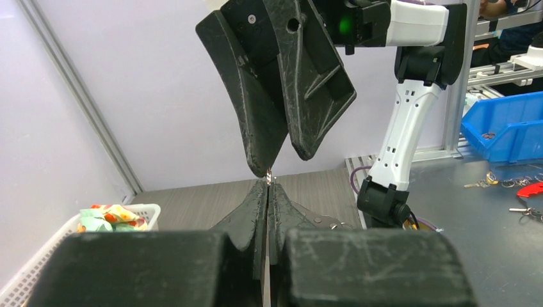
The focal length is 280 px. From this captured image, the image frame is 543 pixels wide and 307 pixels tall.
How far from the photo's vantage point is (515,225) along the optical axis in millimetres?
544

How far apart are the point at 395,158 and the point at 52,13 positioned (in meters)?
0.892

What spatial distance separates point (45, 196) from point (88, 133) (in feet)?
0.729

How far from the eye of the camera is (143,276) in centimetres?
3.1

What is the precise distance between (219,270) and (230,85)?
0.161 metres

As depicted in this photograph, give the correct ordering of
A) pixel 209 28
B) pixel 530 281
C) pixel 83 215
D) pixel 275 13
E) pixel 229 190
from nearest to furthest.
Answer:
pixel 275 13 < pixel 209 28 < pixel 530 281 < pixel 83 215 < pixel 229 190

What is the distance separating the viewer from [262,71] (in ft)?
0.660

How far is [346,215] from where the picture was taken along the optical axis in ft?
2.191

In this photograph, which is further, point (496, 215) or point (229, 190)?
point (229, 190)

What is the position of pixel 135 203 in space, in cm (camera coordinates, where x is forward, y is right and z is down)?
(91.4, -45.1, 16.1)

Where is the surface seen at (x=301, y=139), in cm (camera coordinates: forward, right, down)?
(14.1, 1.5, -0.8)

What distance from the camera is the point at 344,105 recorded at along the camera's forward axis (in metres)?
0.186

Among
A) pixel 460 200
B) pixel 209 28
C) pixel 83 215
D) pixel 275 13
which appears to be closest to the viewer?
pixel 275 13

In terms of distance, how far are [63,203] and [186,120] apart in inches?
15.26

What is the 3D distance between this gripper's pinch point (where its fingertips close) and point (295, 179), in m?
0.692

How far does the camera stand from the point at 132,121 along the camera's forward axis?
847 millimetres

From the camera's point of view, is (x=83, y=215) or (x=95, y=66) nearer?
(x=83, y=215)

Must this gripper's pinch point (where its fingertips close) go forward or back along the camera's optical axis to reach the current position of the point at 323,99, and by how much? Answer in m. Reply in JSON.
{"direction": "forward", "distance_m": 0.030}

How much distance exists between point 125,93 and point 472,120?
3.282 feet

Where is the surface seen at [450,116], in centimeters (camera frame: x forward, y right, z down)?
(74.0, 48.3, -10.6)

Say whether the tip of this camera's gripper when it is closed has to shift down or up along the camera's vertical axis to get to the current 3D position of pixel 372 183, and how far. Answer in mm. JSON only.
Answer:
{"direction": "down", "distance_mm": 36}

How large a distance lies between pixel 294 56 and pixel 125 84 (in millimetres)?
776

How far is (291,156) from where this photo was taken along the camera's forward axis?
850 millimetres

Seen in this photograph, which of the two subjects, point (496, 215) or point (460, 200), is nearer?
point (496, 215)

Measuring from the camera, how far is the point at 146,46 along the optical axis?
72.7 centimetres

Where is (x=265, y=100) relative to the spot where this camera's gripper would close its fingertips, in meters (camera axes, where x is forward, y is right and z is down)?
(0.043, -0.002, -0.056)

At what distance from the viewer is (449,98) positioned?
2.367ft
